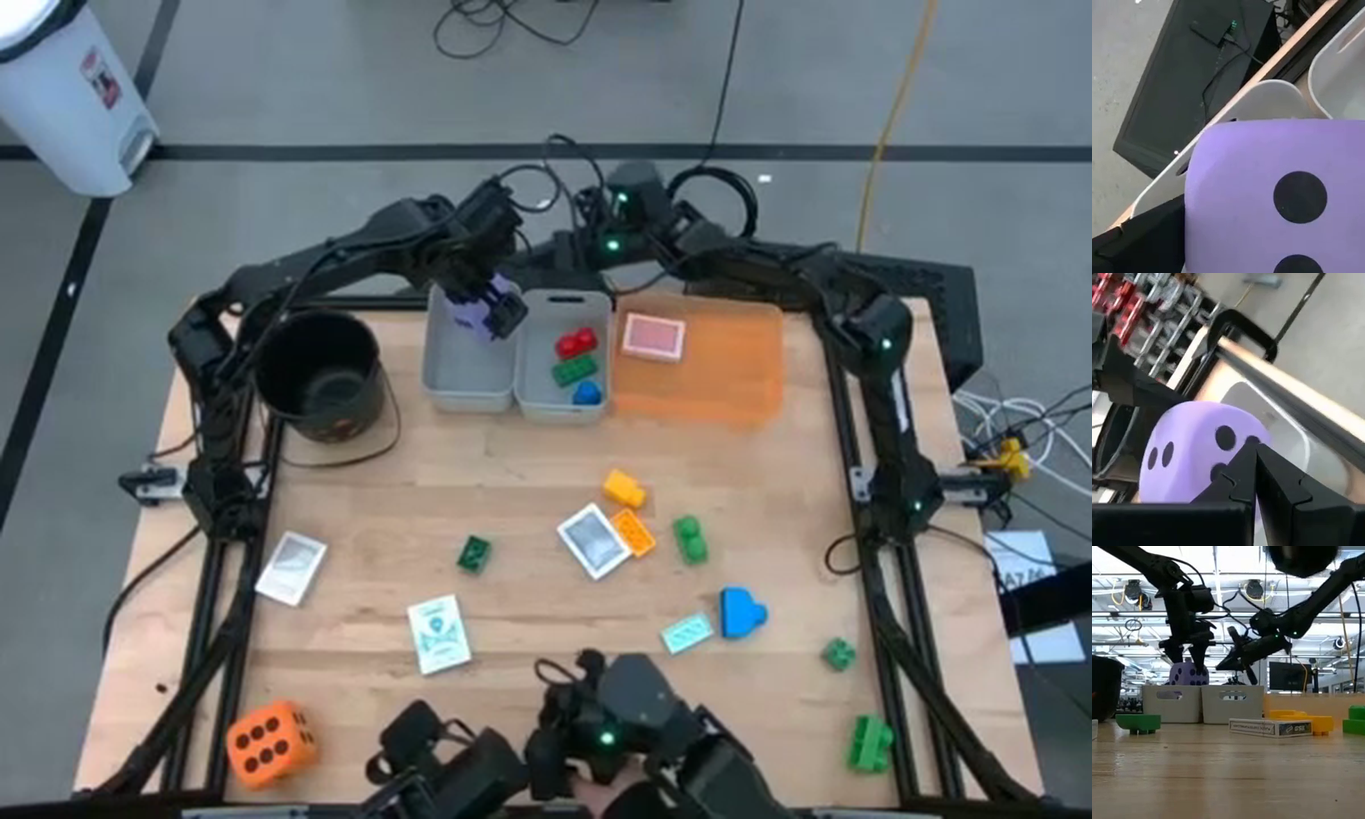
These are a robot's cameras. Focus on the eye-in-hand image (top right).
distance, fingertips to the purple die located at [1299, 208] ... 0.9 inches
